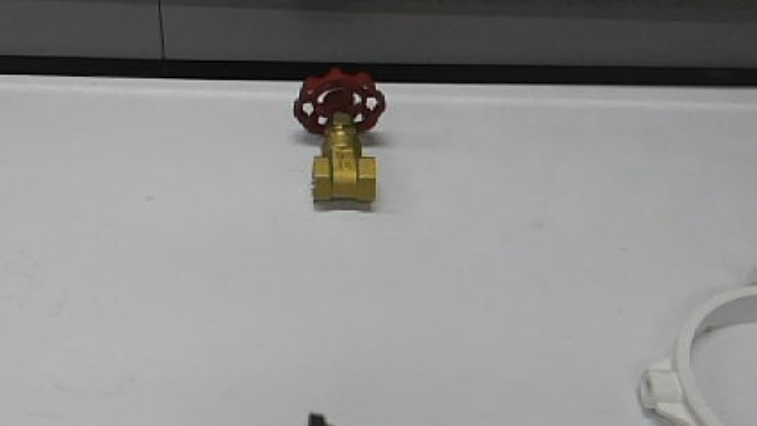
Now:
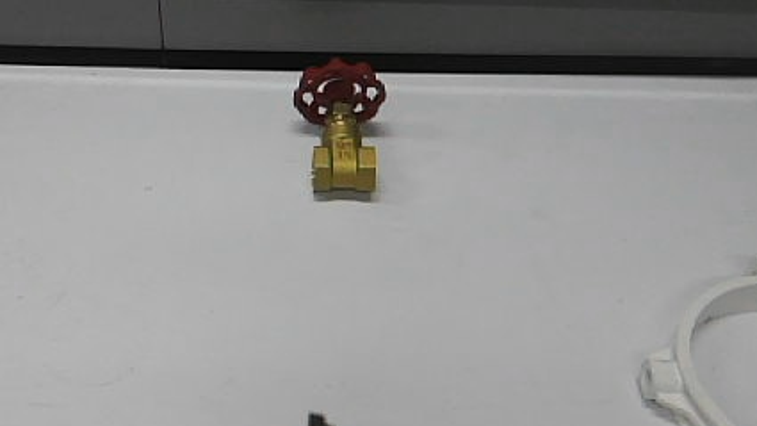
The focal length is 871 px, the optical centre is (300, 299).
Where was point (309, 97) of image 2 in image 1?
[309, 107]
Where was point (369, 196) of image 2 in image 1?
[369, 206]
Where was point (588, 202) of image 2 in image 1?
[588, 212]
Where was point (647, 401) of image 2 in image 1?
[647, 411]
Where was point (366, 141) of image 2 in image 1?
[366, 151]
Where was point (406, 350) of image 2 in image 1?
[406, 360]
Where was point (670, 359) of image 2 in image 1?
[670, 369]
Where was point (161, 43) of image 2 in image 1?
[161, 53]
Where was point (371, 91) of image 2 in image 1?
[371, 101]
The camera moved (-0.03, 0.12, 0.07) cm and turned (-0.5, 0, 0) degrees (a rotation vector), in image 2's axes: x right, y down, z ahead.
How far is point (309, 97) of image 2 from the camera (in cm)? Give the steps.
Same point in image 1: (309, 107)
Lens distortion: small
Without the rotation = (309, 107) rotated by (0.5, 0, 0) degrees = (309, 99)
Shift in y = 99 - 97 = 2 px, too small to triangulate
Depth ≈ 51.8 cm
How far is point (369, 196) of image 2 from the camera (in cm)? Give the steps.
Same point in image 1: (369, 206)
Lens distortion: small
Without the rotation = (369, 206) rotated by (0.5, 0, 0) degrees = (369, 198)
Shift in y = 198 - 196 = 2 px, too small to triangulate
Depth ≈ 48.2 cm
